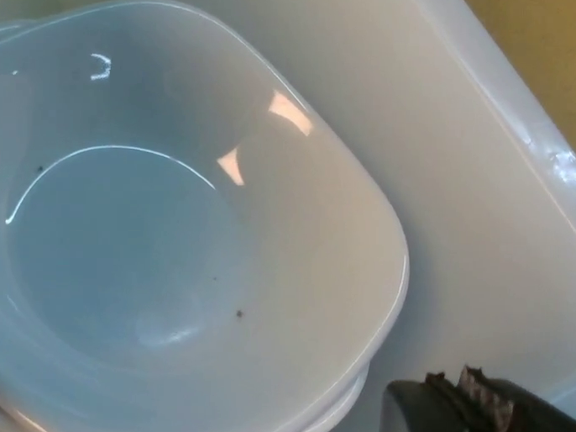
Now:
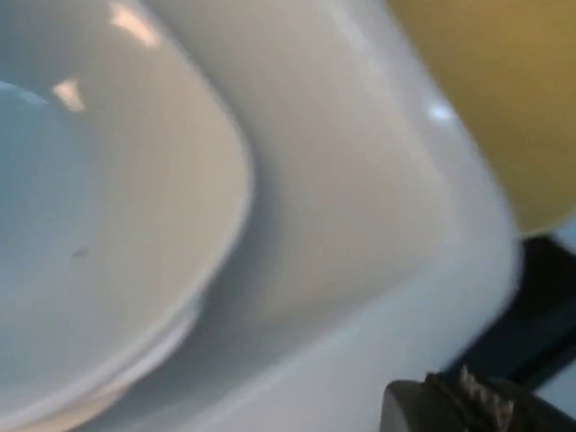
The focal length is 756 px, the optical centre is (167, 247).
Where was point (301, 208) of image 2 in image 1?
[460, 285]
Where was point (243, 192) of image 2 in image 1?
[407, 266]
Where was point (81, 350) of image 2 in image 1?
[246, 408]
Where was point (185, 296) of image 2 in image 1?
[349, 364]
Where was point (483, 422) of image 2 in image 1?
on the gripper
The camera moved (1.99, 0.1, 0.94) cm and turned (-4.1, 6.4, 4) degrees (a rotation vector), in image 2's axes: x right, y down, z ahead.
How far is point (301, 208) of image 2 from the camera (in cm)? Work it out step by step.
Match in image 1: (460, 285)
Lens distortion: small
Corrected for the turn = (460, 285) rotated by (4.1, -6.4, -4) degrees = (367, 214)
Parallax in x = 367 − 301 = 66 px
Pixels from centre = 367 − 167 = 200 px
Depth = (focal length × move right − pixels from centre × move ahead) / parallax = (756 × 1.99 − 200 × 0.94) / 66 = (1504.44 − 188) / 66 = 1316.44 / 66 = 19.9 cm
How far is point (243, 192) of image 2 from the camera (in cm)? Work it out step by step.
Match in image 1: (407, 266)
Lens distortion: small
Corrected for the turn = (407, 266) rotated by (4.1, -6.4, -4) degrees = (316, 199)
Parallax in x = 316 − 243 = 73 px
Pixels from centre = 316 − 167 = 149 px
Depth = (focal length × move right − pixels from centre × move ahead) / parallax = (756 × 1.99 − 149 × 0.94) / 73 = (1504.44 − 140.06) / 73 = 1364.38 / 73 = 18.7 cm
